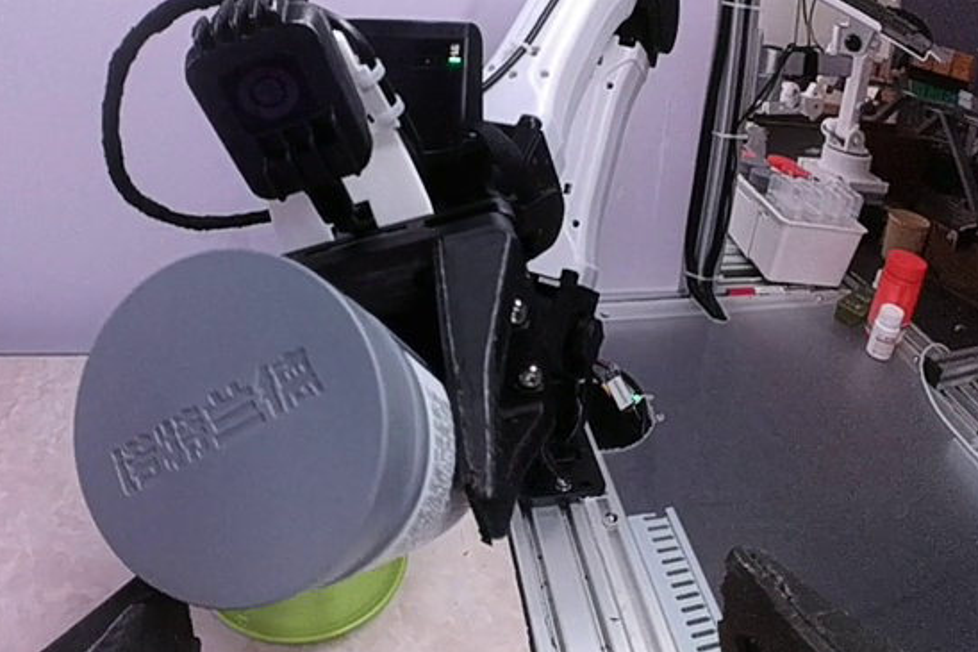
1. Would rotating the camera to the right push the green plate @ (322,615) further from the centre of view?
Yes.
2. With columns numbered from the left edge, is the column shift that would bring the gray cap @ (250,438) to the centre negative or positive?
Positive.
